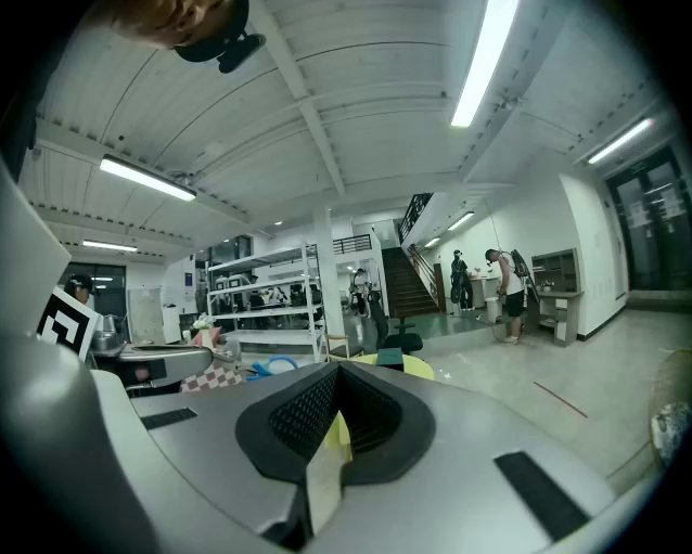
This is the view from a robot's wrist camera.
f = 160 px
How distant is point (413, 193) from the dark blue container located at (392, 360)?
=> 2.39 meters
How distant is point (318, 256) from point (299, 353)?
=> 1.59 meters
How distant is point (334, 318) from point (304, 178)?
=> 2.01 meters
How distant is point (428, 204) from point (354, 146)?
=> 2.59 meters
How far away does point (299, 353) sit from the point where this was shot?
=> 2.44 meters
